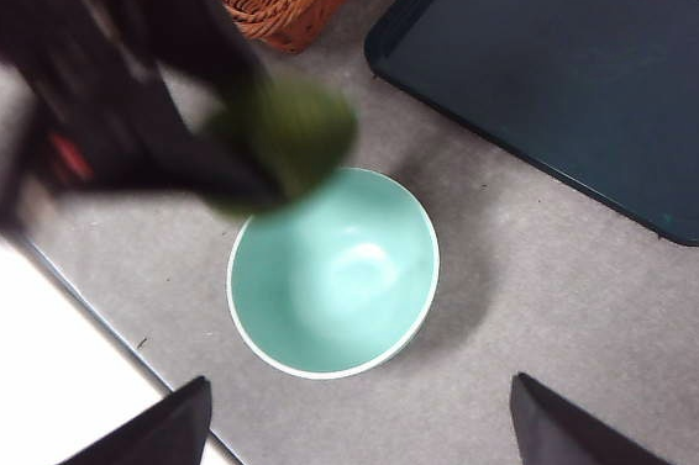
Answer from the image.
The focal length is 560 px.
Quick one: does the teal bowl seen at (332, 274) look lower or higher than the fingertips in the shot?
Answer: Higher.
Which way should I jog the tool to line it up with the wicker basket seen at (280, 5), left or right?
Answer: Left.
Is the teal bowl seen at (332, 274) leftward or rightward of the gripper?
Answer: Left.
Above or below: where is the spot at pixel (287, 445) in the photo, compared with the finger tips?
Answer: Below.
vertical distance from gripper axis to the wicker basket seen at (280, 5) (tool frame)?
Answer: Up by 9.5 cm.
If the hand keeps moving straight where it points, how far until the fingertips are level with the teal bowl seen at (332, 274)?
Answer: 22.0 cm.
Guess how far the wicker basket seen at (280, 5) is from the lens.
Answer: 35.9 cm.
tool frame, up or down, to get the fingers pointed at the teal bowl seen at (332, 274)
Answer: Down.
